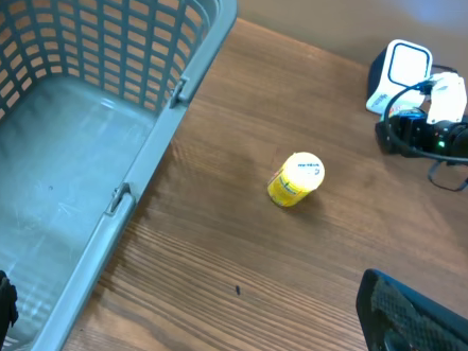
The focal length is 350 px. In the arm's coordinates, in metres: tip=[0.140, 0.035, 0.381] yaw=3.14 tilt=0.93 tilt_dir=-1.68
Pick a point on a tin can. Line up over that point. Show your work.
Tin can: at (295, 181)
Where the gripper would land: (140, 329)
Offset right in the image: about 0.202 m
Offset up in the image: about 0.188 m
Image right, in the arm's axes = (cos(yaw), sin(yaw)) = (cos(3.14), sin(3.14)) = (-1.000, 0.002)
Image up, in the arm's axes = (-sin(yaw), cos(yaw)) = (-0.002, -1.000)
Move = offset right * image right + offset up * image up = 0.202 * (-1.000, 0.002) + 0.188 * (-0.002, -1.000) = (-0.202, -0.188) m
New position = tip + move = (0.140, 0.035) + (-0.202, -0.188) = (-0.062, -0.153) m
Distance to move = sqrt((-0.202)^2 + (-0.188)^2) = 0.276 m
Already lined up (within 0.02 m)? 0.276 >= 0.02, so no
